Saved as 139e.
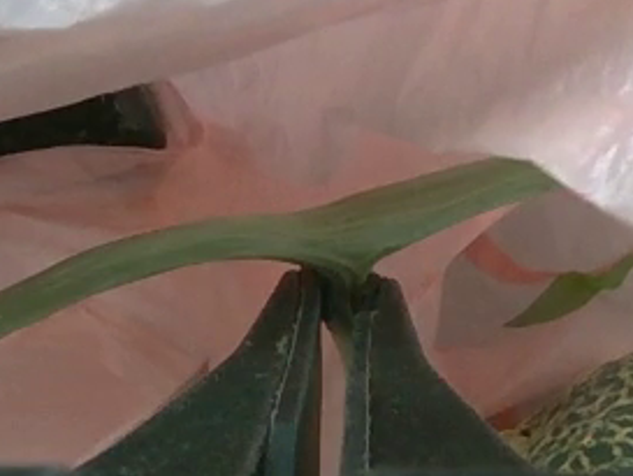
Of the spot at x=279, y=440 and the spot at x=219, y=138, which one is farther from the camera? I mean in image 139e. The spot at x=219, y=138
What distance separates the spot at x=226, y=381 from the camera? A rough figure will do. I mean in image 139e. 10cm
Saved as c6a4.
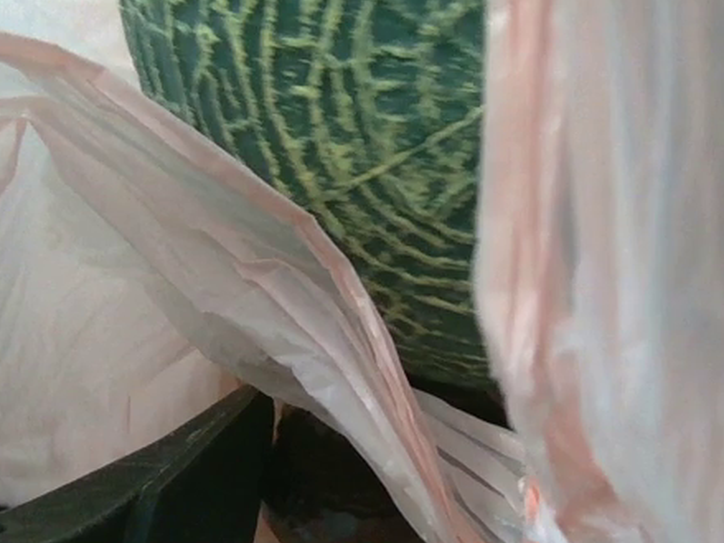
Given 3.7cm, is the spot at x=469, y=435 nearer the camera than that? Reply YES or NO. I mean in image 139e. NO
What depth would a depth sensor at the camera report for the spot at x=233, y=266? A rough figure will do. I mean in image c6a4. 10cm
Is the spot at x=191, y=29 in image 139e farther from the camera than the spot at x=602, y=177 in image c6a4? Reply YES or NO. YES
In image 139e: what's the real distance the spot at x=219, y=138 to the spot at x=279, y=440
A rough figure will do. 8cm
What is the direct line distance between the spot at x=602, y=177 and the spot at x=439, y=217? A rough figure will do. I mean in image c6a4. 2cm
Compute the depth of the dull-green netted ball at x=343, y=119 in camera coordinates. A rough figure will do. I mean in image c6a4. 8cm
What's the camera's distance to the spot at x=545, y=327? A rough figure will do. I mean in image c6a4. 7cm
